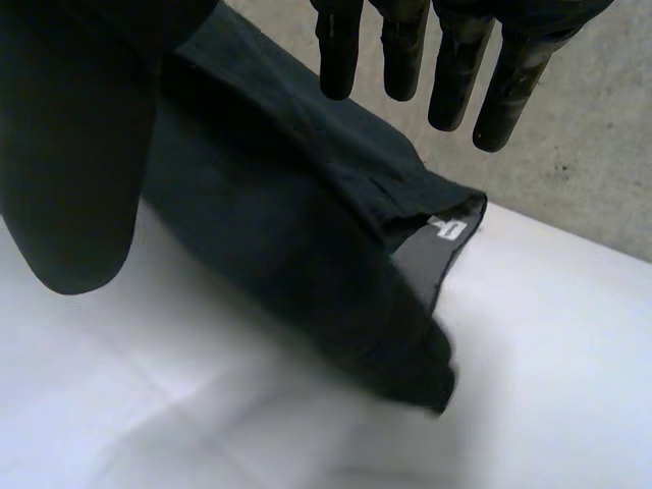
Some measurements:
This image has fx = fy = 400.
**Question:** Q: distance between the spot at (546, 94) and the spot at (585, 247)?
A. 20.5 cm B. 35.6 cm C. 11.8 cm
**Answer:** A

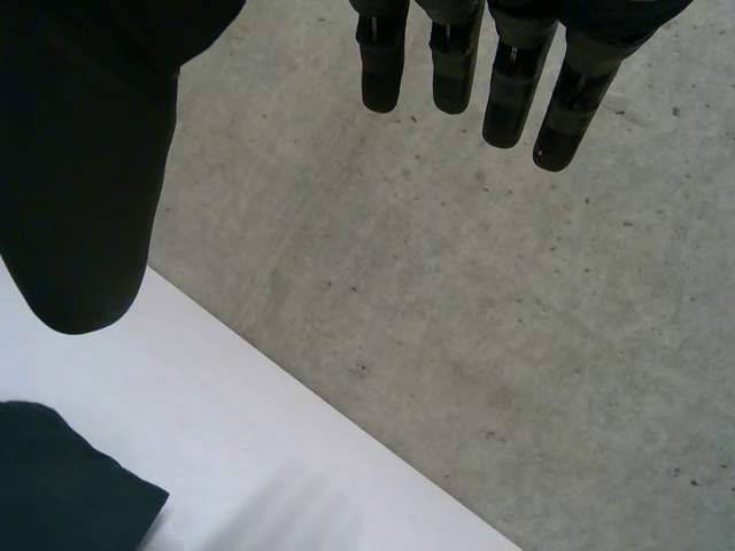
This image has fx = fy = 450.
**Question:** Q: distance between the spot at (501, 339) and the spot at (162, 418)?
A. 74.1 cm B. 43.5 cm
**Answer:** B

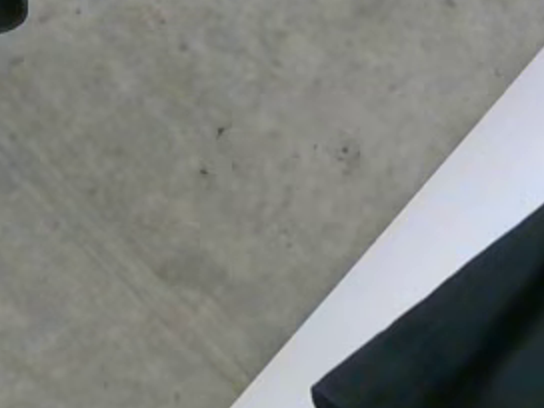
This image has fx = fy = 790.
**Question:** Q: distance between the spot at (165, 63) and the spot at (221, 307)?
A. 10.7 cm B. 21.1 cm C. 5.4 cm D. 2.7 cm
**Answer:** B

